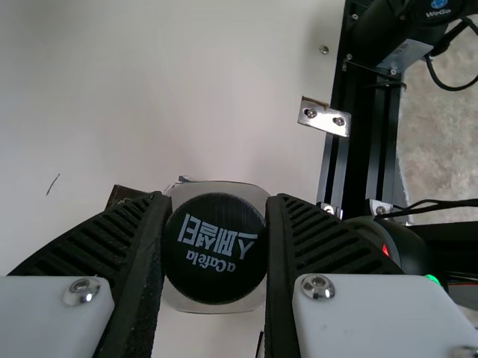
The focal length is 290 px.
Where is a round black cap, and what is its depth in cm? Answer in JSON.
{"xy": [214, 238], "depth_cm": 10.4}
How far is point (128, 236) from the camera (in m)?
0.10
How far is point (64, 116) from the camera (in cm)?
30.5
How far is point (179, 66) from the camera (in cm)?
34.2
